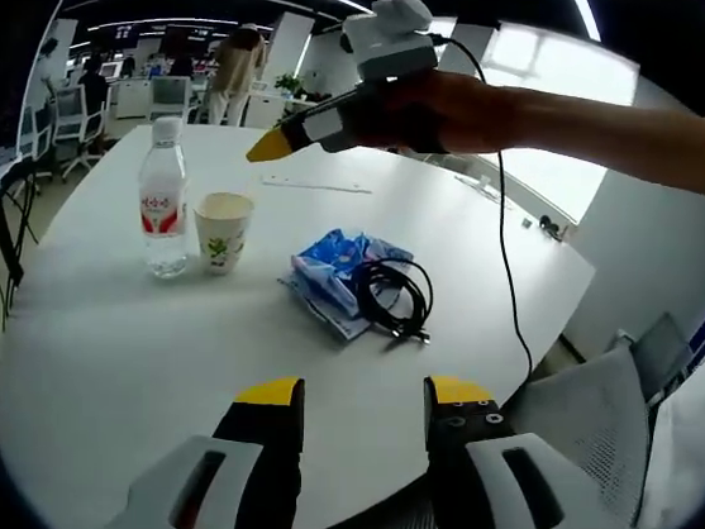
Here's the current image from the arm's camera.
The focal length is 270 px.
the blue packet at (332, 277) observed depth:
28.7cm
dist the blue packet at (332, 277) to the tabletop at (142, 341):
21.2cm
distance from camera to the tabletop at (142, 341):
18.7cm
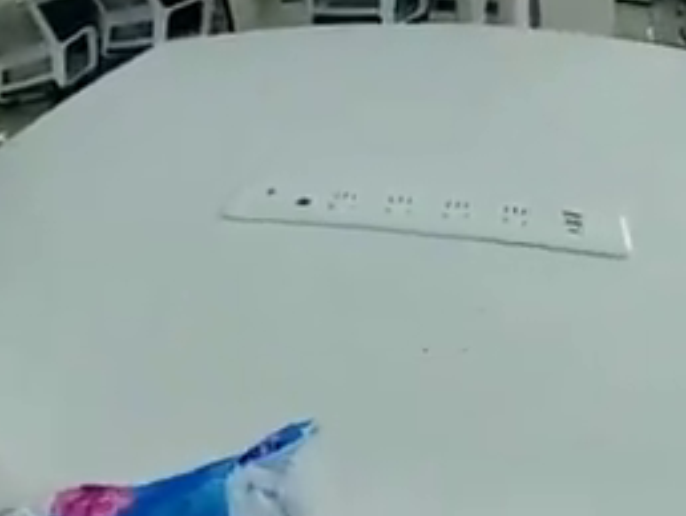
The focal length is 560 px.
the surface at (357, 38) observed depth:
81.2cm
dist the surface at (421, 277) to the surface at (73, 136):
50.9cm
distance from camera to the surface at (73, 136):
63.3cm
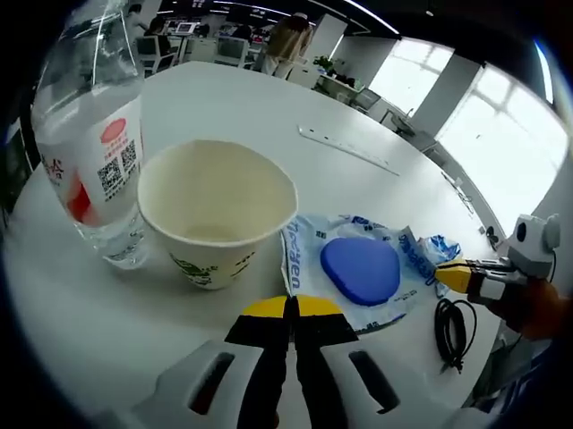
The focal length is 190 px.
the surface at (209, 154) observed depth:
9.3cm
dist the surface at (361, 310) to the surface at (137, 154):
18.9cm
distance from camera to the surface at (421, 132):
133.4cm
